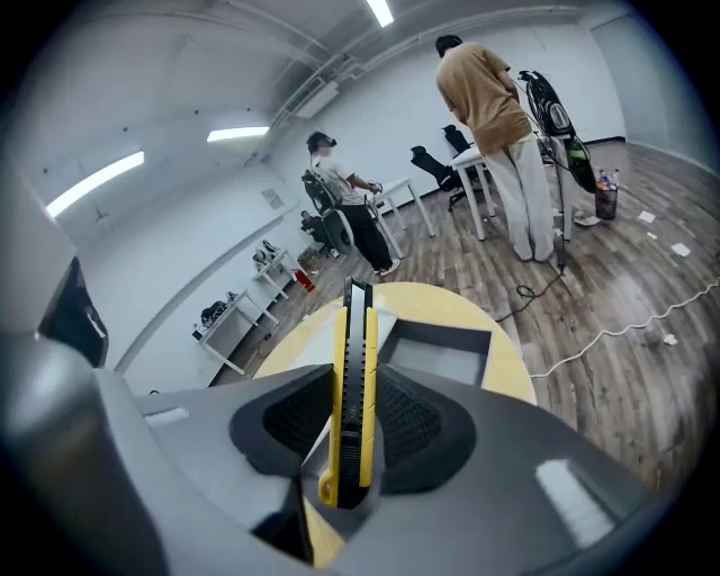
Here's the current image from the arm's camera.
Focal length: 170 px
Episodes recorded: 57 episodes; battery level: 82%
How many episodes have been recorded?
A total of 57 episodes have been recorded.
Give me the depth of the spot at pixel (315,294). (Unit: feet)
7.8 feet
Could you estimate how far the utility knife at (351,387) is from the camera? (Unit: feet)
0.3 feet
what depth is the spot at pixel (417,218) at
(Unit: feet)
8.0 feet
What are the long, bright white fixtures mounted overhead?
Ceiling strip lights
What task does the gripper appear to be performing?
Picking up or placing a utility knife
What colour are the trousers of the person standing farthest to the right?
White or off-white
